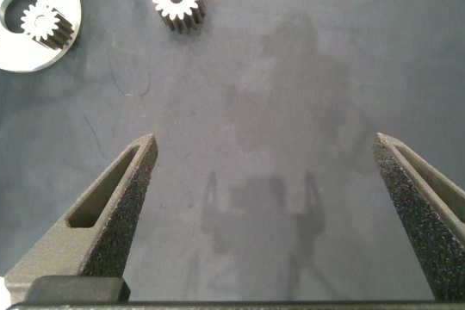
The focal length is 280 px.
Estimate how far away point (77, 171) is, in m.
0.319
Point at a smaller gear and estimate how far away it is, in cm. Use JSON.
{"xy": [46, 26], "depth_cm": 27.6}
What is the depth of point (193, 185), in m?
0.312
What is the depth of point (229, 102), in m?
0.315
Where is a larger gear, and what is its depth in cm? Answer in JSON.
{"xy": [182, 14], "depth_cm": 29.2}
